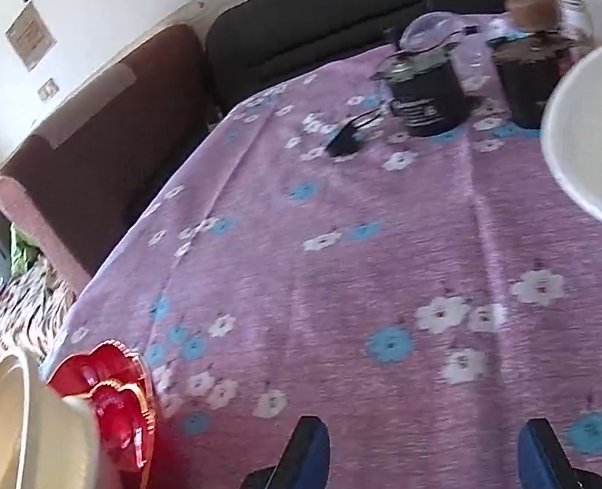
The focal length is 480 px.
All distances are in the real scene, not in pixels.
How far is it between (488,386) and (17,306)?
8.007 feet

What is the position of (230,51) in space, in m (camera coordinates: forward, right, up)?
(1.588, -0.274, 0.673)

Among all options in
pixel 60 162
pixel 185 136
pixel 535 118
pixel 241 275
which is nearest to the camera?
pixel 535 118

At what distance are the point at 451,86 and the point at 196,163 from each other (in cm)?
35.6

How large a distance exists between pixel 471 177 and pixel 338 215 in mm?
99

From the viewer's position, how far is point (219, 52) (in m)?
1.607

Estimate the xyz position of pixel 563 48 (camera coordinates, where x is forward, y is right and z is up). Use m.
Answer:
(0.265, 0.163, 0.137)

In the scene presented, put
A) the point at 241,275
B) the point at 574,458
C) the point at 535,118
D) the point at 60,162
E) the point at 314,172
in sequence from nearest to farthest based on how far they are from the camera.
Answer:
the point at 574,458
the point at 535,118
the point at 241,275
the point at 314,172
the point at 60,162

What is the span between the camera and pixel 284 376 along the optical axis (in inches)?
9.91

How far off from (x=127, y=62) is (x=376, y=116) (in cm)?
141.9

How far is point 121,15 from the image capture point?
188.8 cm

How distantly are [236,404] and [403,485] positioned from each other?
11.5 cm

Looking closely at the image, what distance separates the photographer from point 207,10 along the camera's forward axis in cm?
176.1

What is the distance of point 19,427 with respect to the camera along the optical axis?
232 mm

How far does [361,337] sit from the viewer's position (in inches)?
9.57

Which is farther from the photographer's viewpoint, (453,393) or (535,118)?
(535,118)

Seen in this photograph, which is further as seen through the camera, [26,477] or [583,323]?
[583,323]

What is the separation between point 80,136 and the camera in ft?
4.393

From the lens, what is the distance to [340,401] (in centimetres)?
21.9

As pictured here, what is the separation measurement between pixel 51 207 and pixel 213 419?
122.6cm

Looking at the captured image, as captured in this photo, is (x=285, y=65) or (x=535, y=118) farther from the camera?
(x=285, y=65)

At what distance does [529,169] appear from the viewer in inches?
10.58

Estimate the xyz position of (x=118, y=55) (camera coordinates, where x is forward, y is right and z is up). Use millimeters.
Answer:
(2035, -896, 888)
